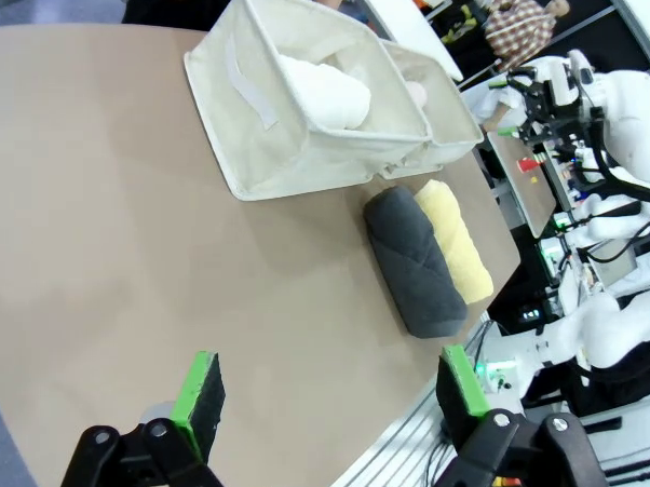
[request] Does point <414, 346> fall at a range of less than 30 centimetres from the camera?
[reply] No
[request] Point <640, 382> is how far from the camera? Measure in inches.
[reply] 67.5 inches
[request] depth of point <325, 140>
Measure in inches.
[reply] 14.6 inches
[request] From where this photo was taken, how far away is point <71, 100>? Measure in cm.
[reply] 31.8 centimetres
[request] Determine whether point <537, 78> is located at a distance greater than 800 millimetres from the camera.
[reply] No
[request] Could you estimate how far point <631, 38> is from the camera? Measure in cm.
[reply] 285.0 centimetres
